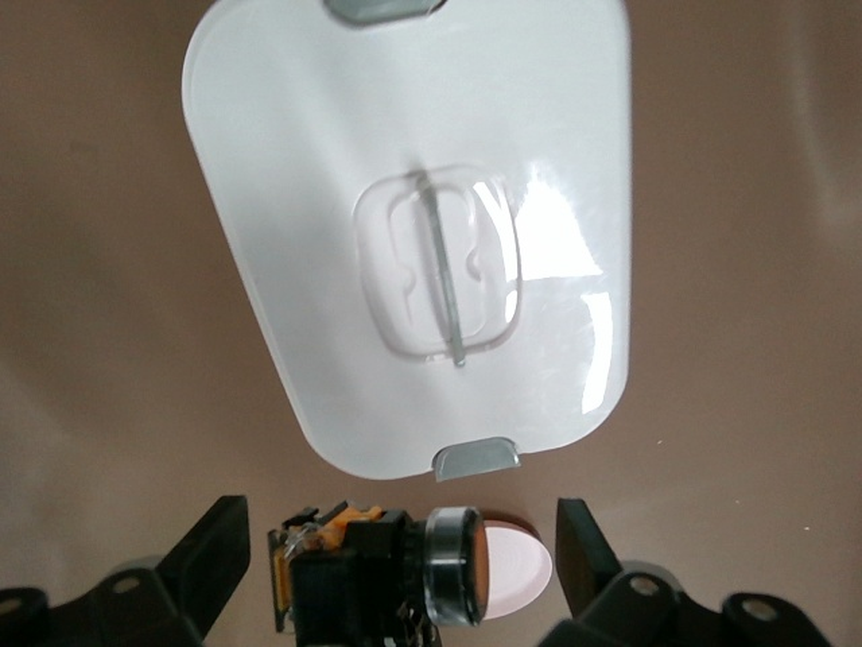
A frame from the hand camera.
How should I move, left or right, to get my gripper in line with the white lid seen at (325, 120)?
Left
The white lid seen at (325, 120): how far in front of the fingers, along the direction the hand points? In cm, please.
Around 12.4 centimetres
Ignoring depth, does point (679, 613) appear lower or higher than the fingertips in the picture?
Lower
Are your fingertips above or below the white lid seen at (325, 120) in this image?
Below
